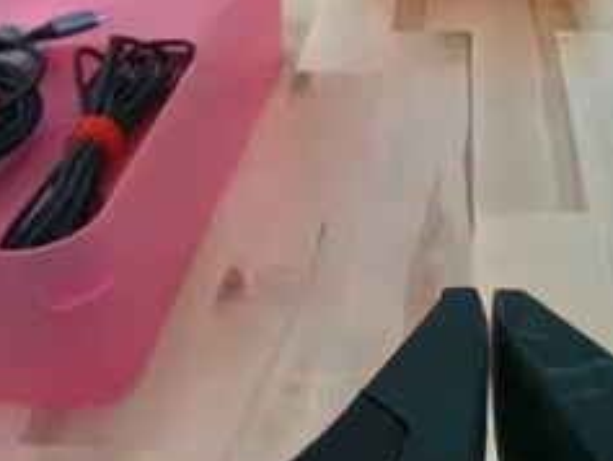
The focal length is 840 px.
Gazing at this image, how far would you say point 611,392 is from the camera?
74 mm

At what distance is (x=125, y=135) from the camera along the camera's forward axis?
11.71 inches

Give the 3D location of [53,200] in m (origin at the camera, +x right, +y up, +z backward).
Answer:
(-0.073, 0.009, -0.256)

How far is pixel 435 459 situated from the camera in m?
0.064

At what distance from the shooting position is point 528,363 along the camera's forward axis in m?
0.082

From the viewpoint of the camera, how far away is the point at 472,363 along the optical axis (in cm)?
8.2

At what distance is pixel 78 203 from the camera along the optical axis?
0.259m

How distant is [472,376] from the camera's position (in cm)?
7.8

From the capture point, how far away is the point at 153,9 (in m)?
0.365

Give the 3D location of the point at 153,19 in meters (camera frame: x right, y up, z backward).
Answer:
(-0.064, 0.091, -0.366)

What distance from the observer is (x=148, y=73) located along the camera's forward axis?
1.031ft
